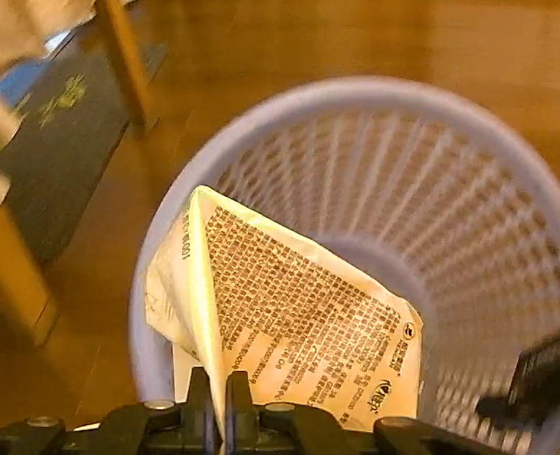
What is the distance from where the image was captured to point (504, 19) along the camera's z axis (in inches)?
40.39

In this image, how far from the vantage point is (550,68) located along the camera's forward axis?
862 millimetres

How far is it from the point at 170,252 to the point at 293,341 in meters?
0.045

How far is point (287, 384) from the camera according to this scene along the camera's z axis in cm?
15.3

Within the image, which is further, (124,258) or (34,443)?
(124,258)

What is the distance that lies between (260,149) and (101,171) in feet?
1.619

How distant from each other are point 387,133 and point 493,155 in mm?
60

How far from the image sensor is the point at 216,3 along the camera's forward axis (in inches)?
46.47

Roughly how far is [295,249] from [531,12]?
1181 millimetres

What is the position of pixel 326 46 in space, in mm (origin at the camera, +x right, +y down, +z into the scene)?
(89, -334, 951)

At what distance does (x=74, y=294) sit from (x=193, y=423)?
0.499m

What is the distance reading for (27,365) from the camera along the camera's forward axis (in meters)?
0.487

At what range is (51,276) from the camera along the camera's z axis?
57.7cm

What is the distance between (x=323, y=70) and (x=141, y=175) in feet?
1.221

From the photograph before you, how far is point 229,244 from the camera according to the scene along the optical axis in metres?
0.157

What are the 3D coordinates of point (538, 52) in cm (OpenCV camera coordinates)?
(50.2, -33.9, 91.0)

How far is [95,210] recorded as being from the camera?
2.148 feet

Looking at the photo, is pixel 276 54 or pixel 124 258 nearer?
pixel 124 258

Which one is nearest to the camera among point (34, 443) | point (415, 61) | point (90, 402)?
point (34, 443)

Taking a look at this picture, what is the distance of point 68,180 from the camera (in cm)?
70.1

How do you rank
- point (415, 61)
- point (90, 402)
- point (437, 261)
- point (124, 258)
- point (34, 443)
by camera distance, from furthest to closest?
point (415, 61) > point (124, 258) > point (90, 402) > point (437, 261) > point (34, 443)

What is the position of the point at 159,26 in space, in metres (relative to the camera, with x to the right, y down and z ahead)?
(-0.257, -0.447, 1.102)

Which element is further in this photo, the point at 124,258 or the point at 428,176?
the point at 124,258
